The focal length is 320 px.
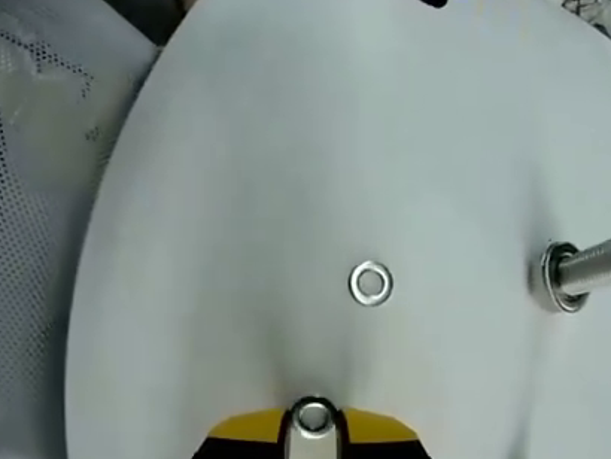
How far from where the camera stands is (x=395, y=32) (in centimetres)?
19.0

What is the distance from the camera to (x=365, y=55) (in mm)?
179

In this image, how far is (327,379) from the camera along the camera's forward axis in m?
0.118

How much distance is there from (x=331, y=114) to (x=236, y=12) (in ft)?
0.447

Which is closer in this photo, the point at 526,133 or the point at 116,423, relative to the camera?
the point at 116,423

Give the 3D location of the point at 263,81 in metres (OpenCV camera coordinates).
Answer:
(-0.024, -0.088, 0.171)

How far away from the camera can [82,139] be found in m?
0.150

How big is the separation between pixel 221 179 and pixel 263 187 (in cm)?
2.1

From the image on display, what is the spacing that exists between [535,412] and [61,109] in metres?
0.304

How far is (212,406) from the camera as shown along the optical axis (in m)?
0.114

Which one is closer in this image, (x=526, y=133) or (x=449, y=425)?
(x=449, y=425)

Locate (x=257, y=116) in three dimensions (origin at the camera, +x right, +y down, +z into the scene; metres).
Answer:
(-0.025, -0.061, 0.162)

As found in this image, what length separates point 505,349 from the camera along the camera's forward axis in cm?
11.8

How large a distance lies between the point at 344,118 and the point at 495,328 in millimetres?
128

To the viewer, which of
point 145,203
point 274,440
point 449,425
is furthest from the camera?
point 145,203

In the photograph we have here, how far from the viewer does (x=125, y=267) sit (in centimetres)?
13.5

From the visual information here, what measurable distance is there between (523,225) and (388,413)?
11.7cm

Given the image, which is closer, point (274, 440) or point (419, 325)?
point (274, 440)

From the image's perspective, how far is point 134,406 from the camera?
0.371ft

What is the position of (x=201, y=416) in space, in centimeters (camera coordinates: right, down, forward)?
(-4.5, 7.8, 11.2)

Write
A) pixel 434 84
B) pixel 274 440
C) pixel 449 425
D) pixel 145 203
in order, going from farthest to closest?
pixel 434 84
pixel 145 203
pixel 449 425
pixel 274 440

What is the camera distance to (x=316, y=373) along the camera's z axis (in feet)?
0.389

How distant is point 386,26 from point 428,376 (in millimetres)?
226
